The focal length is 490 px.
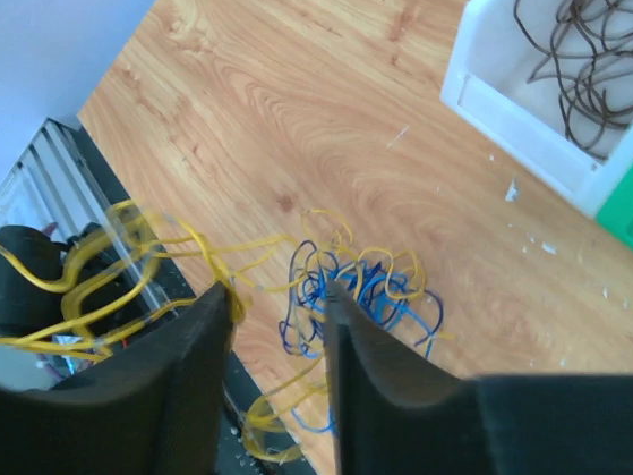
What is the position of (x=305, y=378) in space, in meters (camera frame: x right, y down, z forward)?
(-0.009, 0.102, 0.357)

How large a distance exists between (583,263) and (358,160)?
0.17 meters

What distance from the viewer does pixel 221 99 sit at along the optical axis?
471 mm

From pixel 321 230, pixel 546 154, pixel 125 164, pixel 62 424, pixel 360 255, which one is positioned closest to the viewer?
pixel 62 424

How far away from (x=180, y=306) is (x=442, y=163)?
30.9 cm

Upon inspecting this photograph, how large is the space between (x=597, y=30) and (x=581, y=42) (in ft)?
0.04

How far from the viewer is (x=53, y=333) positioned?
14.85 inches

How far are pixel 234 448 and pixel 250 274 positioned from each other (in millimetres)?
135

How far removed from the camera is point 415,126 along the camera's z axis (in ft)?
1.18

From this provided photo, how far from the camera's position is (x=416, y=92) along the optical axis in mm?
365

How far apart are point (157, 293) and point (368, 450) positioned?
432 millimetres

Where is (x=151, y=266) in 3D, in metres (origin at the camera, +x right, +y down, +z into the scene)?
(-0.165, 0.029, 0.479)

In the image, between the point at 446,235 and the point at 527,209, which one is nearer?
the point at 527,209

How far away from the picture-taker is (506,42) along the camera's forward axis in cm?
29.5

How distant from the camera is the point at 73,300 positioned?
40.0 centimetres

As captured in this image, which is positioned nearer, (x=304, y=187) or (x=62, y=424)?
(x=62, y=424)

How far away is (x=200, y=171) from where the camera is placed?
0.46m

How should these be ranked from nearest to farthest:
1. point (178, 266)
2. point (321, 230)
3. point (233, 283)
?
point (321, 230), point (233, 283), point (178, 266)

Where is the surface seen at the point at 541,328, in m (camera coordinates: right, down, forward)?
(0.131, 0.053, 0.288)

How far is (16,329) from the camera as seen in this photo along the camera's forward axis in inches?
13.80

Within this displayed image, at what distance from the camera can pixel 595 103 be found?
0.30 metres

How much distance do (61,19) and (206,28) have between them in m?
0.20
